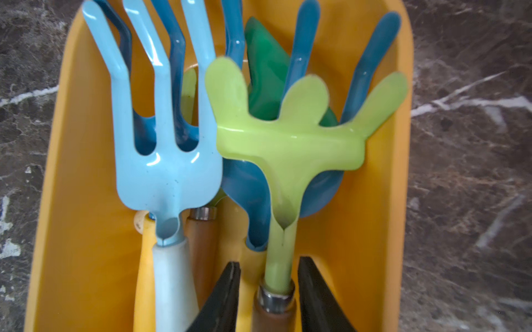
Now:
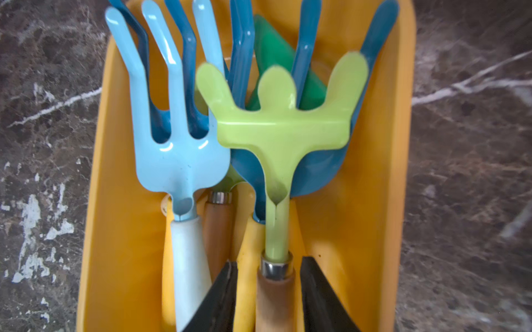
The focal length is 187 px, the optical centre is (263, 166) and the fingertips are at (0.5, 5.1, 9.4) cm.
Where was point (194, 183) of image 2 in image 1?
[181, 201]
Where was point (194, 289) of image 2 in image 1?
[178, 325]
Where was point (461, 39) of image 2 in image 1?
[439, 58]
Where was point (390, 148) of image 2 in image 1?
[390, 165]
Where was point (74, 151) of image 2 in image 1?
[23, 158]
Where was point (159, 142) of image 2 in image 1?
[143, 154]
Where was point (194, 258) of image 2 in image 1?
[179, 288]
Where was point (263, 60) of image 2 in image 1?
[257, 66]
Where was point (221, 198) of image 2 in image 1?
[205, 214]
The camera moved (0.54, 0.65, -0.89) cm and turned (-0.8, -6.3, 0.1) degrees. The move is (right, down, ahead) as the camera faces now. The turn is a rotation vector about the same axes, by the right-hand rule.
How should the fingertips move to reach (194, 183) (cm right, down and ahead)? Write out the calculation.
Same point in image 1: (181, 201)
Lens distortion: small, but non-square pixels can throw off triangulation
Depth ≈ 11.2 cm
Right of the camera = (x - centre x) * depth / focal length = (194 - 263) * 11.2 / 187 = -4.1 cm
Down from the camera = (y - centre y) * depth / focal length = (183 - 166) * 11.2 / 187 = 1.0 cm
From the fingertips = (right, down, depth) - fingertips = (-4.1, 1.0, 11.2) - (0.5, 5.1, 9.4) = (-4.6, -4.1, 1.8) cm
If I closed now, would that point be between the fingertips? no
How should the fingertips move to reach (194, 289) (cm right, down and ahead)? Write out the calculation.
Same point in image 1: (178, 325)
Lens distortion: small
With the camera's turn undone = (178, 325) rotated by (0.8, 6.3, -0.1) degrees = (203, 314)
Parallax in y = 314 - 289 = 25 px
Pixels from centre = 314 - 166 = 148 px
Depth = (focal length * move down - pixels from centre * move ahead) / parallax = (187 * 0.65 - 148 * (-0.89)) / 25 = (121.55 - (-131.72)) / 25 = 253.27 / 25 = 10.1 cm
Right of the camera ≈ -3.8 cm
Down from the camera ≈ 6.2 cm
From the fingertips = (right, down, depth) - fingertips = (-3.8, 6.2, 10.1) - (0.5, 5.1, 9.4) = (-4.3, 1.1, 0.7) cm
If I closed now, would that point be between the fingertips? maybe
